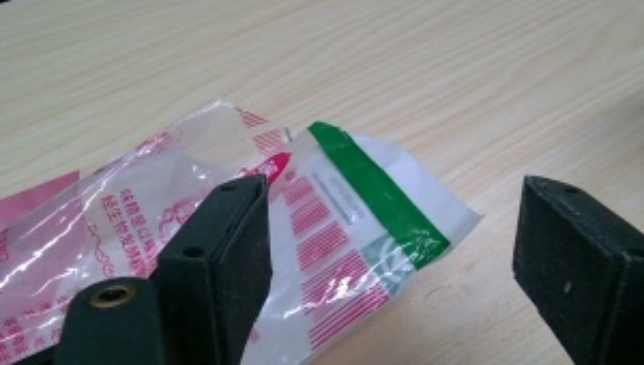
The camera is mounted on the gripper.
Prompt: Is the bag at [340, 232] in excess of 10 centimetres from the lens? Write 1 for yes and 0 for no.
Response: 1

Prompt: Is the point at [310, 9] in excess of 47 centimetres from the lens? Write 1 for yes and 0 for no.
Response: 0

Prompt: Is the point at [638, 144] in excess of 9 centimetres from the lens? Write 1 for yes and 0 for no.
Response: 1

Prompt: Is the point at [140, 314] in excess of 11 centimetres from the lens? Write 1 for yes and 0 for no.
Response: 0

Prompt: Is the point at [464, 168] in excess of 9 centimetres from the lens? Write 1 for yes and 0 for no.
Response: 1

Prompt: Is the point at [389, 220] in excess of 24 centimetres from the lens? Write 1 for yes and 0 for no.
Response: 0

